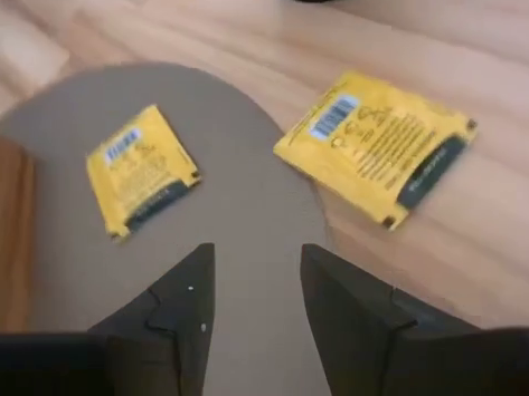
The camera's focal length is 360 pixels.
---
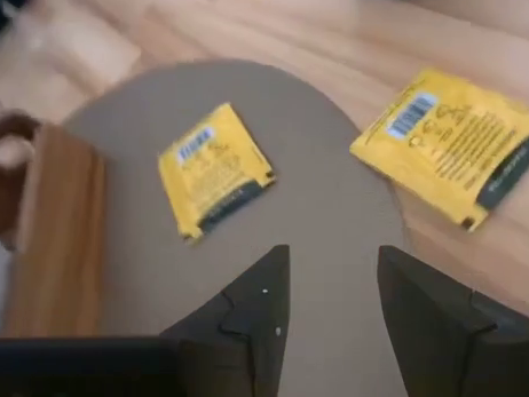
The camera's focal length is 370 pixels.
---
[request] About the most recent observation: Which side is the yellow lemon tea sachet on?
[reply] Right
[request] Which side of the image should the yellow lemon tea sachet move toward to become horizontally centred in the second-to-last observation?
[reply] Left
